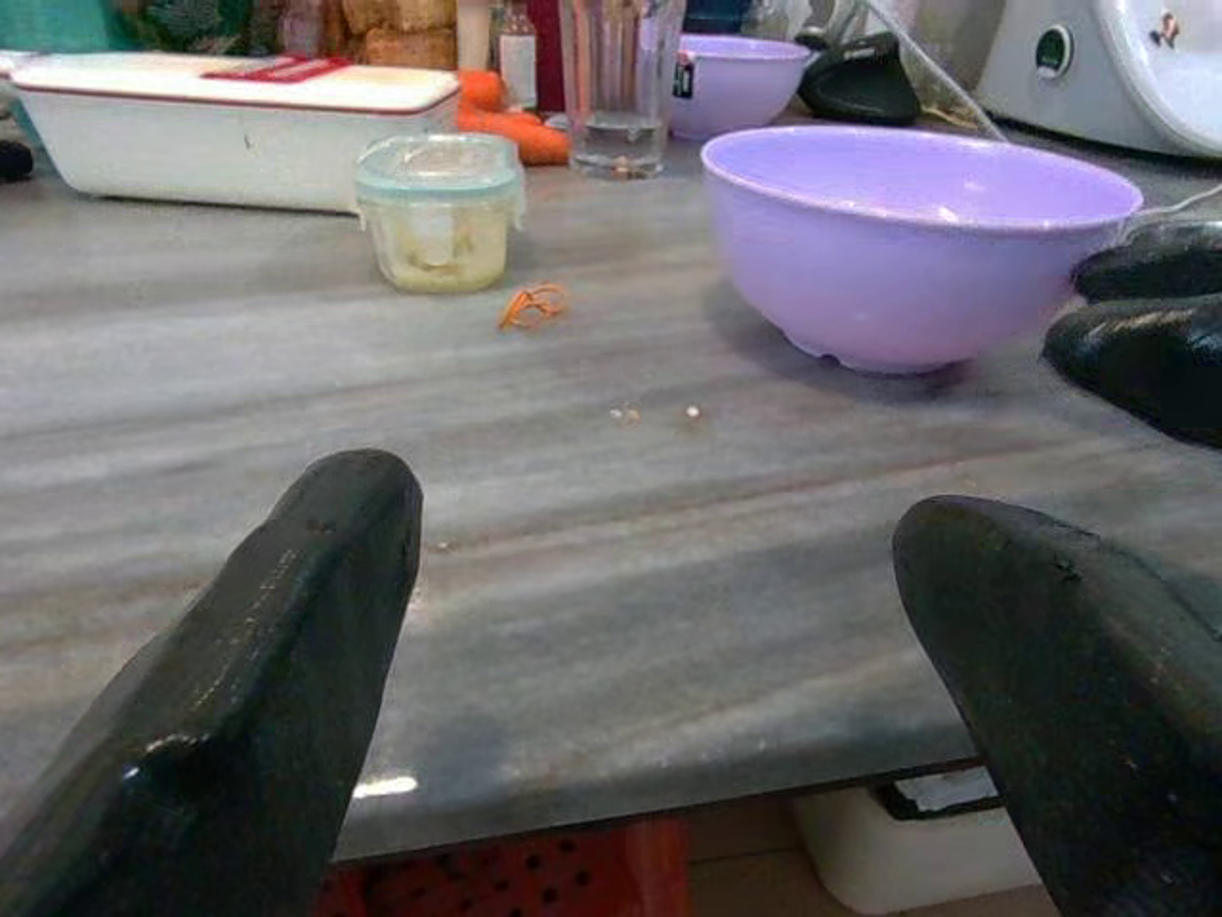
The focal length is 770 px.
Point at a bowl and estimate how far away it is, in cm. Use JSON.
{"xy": [898, 249], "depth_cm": 21.4}
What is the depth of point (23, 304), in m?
0.30
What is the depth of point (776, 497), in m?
0.21
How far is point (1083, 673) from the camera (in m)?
0.07
